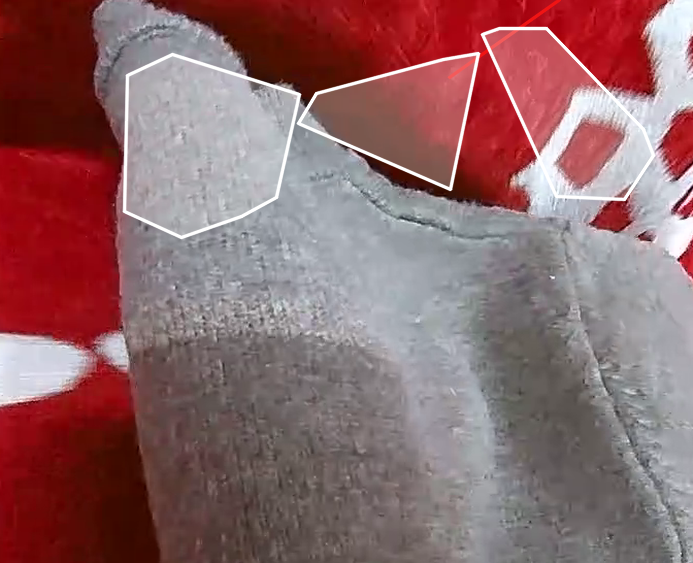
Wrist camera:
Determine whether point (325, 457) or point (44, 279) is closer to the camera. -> Point (325, 457), I think.
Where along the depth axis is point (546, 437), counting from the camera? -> It's roughly 16.6 centimeters from the lens.
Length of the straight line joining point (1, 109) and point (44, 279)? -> Roughly 5.9 centimeters.
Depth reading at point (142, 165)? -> I'd estimate 12.0 centimeters.
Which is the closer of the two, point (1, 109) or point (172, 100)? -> Point (172, 100), I think.
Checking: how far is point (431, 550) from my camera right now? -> Somewhere near 9.8 centimeters.
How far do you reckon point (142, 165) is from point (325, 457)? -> 6.7 centimeters
